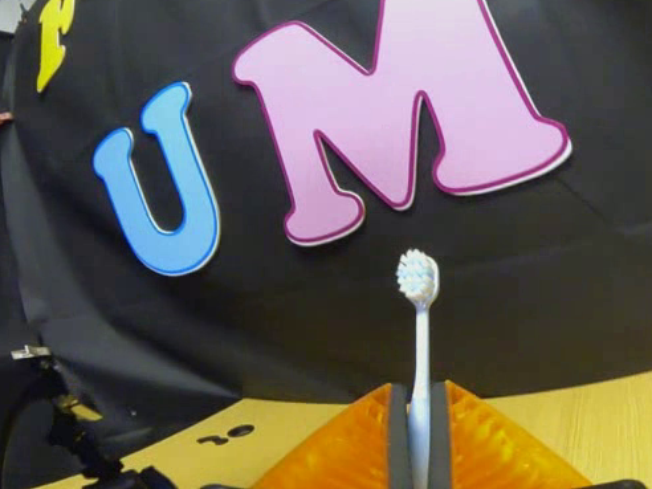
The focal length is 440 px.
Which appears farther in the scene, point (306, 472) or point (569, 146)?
point (569, 146)

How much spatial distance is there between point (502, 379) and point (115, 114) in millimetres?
792

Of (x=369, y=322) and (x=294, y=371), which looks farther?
(x=294, y=371)

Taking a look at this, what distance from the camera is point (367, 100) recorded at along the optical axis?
1.467ft

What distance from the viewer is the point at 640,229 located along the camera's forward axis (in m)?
0.344

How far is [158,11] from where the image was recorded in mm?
583

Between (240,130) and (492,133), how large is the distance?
0.328m

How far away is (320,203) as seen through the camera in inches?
20.49

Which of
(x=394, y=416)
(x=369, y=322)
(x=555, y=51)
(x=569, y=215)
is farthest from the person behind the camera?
(x=369, y=322)

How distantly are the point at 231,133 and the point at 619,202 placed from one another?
488mm

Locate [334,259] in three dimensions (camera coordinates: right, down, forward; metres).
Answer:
(0.011, 0.021, 0.547)

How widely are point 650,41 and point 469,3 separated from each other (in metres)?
0.195

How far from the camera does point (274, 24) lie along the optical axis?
1.579 ft

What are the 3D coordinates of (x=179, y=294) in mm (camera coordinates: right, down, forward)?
(-275, 110, 760)

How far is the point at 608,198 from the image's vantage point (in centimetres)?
35.2

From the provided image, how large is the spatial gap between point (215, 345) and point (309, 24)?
65.7cm

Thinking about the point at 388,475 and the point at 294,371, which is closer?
the point at 388,475

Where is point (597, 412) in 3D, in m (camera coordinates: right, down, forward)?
(0.293, 0.234, 0.382)

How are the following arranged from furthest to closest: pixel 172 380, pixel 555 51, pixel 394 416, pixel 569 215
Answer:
pixel 172 380, pixel 569 215, pixel 555 51, pixel 394 416

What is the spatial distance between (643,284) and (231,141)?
55.1 cm

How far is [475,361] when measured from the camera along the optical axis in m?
0.519

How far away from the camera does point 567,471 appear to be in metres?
0.078

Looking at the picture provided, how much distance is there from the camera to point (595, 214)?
365 millimetres
